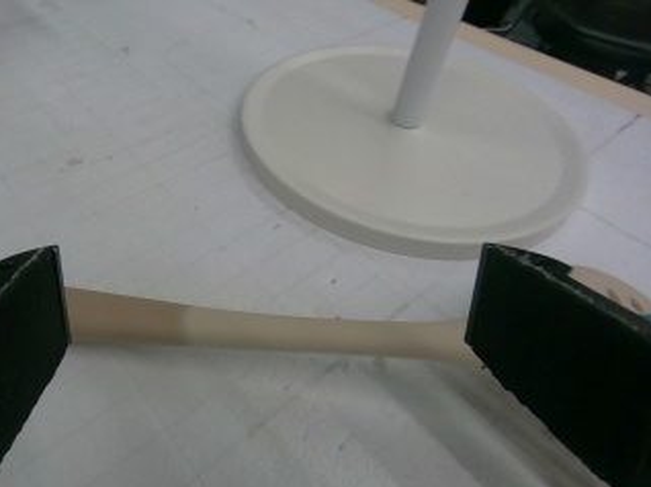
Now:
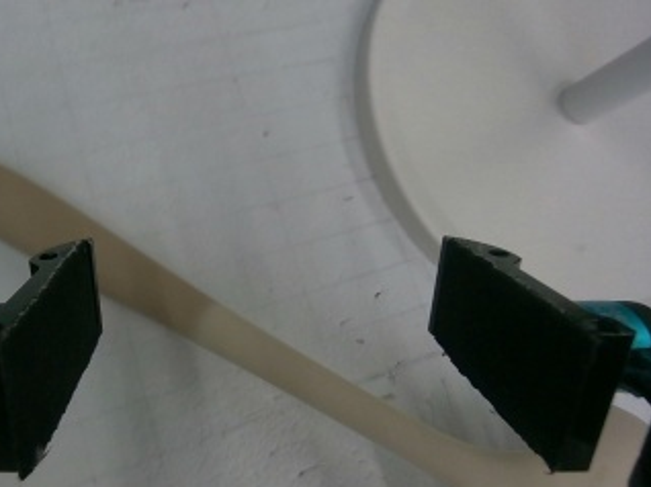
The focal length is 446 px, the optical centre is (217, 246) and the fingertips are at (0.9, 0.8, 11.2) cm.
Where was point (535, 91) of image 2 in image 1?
[370, 120]
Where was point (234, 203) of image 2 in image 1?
[189, 257]
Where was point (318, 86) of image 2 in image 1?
[222, 170]
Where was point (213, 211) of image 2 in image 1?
[175, 268]
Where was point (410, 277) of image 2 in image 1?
[353, 260]
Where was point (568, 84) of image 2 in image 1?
[388, 111]
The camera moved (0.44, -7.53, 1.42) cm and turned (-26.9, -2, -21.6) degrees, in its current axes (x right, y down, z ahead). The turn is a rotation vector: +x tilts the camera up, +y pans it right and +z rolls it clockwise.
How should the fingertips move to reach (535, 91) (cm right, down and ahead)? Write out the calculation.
Match in image 1: (370, 120)
Lens distortion: small
With the camera's turn undone = (370, 120) rotated by (26.9, 2, 21.6) degrees = (522, -63)
Disparity in y = -63 - 91 = -154 px
Pixels from centre = -63 - 246 = -309 px
Depth = (focal length * move down - pixels from centre * move ahead) / disparity = (446 * (-7.53) - (-309) * 1.42) / (-154) = (-3358.38 - (-438.78)) / (-154) = -2919.6 / (-154) = 19.0 cm
Right of the camera ≈ 13.7 cm
Down from the camera ≈ -6.7 cm
Offset = (right, down, depth) - fingertips = (13.7, -6.7, 19.0) - (0.9, 0.8, 11.2) = (12.8, -7.5, 7.8) cm
Would closing now pinch that exact spot? no
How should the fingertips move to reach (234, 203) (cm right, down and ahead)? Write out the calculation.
Match in image 1: (189, 257)
Lens distortion: small
With the camera's turn undone = (189, 257) rotated by (26.9, 2, 21.6) degrees = (243, 29)
Disparity in y = 29 - 203 = -174 px
Pixels from centre = 29 - 246 = -217 px
Depth = (focal length * move down - pixels from centre * move ahead) / disparity = (446 * (-7.53) - (-217) * 1.42) / (-174) = (-3358.38 - (-308.14)) / (-174) = -3050.24 / (-174) = 17.5 cm
Right of the camera = (x - centre x) * depth / focal length = (234 - 217) * 17.5 / 446 = 0.7 cm
Down from the camera = (y - centre y) * depth / focal length = (203 - 246) * 17.5 / 446 = -1.7 cm
Offset = (right, down, depth) - fingertips = (0.7, -1.7, 17.5) - (0.9, 0.8, 11.2) = (-0.2, -2.5, 6.3) cm
Would closing now pinch that exact spot? no
